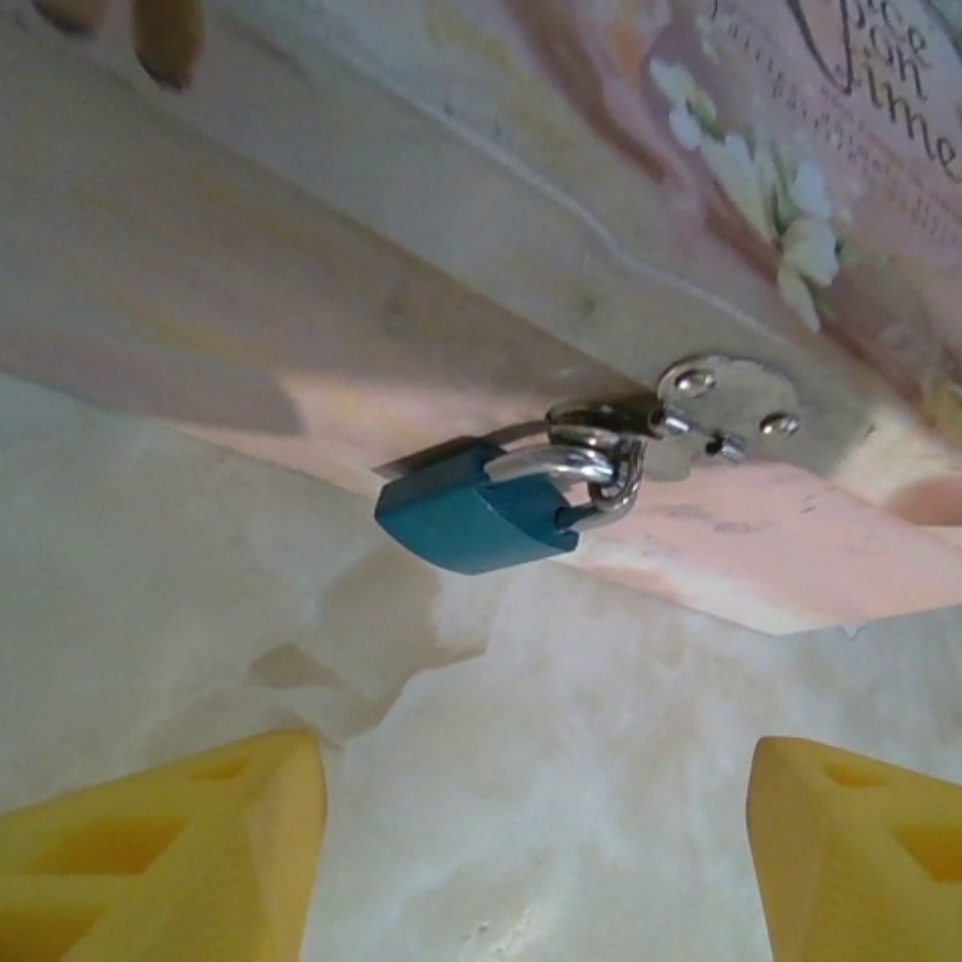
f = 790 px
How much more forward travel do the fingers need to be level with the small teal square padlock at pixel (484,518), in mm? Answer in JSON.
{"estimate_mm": 35}
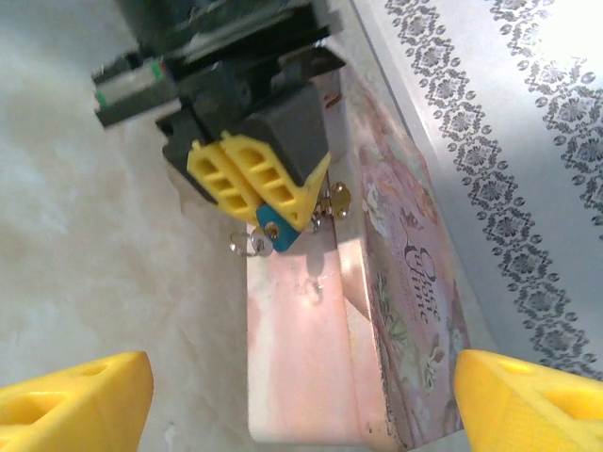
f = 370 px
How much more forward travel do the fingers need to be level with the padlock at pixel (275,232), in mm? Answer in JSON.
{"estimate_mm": 95}
